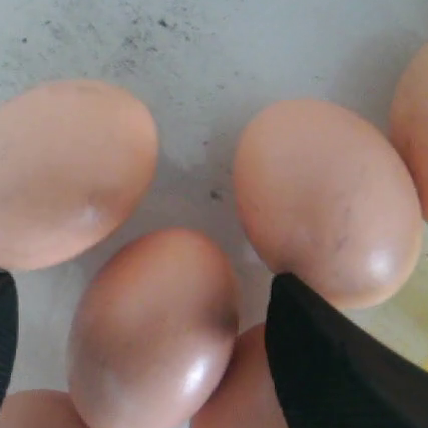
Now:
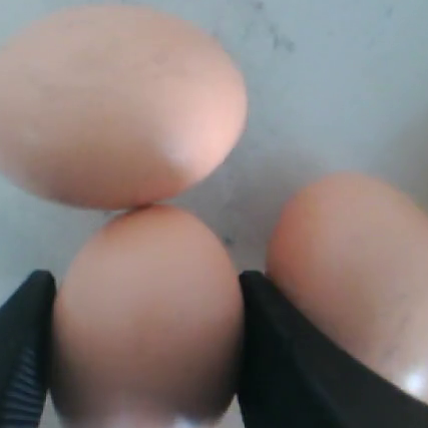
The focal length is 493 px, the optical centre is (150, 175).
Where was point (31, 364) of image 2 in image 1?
on the gripper
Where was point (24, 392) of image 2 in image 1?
on the gripper
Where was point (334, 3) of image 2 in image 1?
out of view
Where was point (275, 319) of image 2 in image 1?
on the gripper
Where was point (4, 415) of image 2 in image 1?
on the gripper
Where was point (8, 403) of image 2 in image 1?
on the gripper
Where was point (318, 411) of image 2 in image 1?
on the gripper
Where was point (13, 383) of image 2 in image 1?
on the gripper
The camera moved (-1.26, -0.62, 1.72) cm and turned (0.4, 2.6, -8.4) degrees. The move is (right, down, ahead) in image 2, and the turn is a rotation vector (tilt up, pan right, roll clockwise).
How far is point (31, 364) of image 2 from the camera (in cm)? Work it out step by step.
Same point in image 1: it moves with the camera, so can't triangulate
Depth ≈ 9.3 cm
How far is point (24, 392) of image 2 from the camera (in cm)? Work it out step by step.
Same point in image 1: it moves with the camera, so can't triangulate
Depth ≈ 8.9 cm
